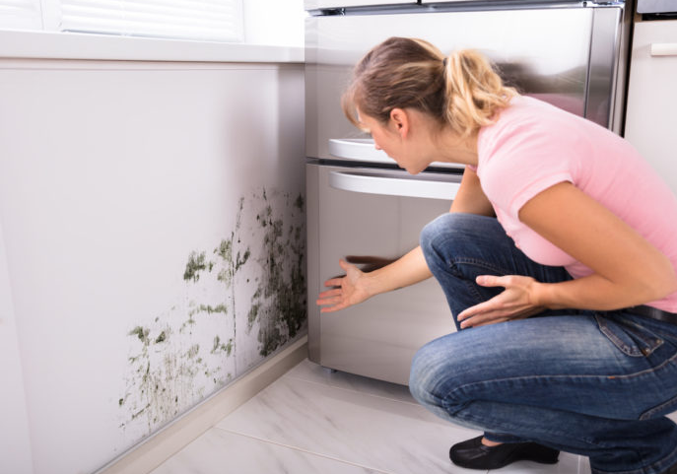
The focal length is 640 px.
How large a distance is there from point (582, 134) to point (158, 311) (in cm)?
82

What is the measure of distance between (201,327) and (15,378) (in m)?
0.45

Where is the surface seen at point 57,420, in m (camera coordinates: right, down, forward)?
(-0.47, 0.30, 1.06)

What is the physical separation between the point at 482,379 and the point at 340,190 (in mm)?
636

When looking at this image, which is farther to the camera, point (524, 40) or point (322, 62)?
point (322, 62)

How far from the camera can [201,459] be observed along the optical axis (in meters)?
1.30

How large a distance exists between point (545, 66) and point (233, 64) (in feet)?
2.11

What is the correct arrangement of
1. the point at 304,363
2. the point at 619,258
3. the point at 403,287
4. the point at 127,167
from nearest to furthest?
the point at 619,258, the point at 127,167, the point at 403,287, the point at 304,363

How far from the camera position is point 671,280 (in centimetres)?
84

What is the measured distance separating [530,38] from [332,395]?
924 mm

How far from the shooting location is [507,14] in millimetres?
1205

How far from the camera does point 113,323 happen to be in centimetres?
114

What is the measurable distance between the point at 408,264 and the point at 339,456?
0.42 meters

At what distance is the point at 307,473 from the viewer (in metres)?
1.26

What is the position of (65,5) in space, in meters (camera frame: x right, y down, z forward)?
(-0.63, -0.53, 1.47)

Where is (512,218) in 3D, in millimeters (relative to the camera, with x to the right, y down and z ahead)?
(258, -28, 944)

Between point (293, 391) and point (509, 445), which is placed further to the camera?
point (293, 391)

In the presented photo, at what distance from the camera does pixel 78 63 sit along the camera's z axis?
1.01 m

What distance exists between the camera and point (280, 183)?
159 centimetres

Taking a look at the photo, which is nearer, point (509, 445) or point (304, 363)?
point (509, 445)

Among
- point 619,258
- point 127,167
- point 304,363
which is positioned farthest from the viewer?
point 304,363

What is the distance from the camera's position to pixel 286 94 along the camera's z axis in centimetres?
157

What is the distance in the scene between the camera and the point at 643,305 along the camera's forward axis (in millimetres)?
929
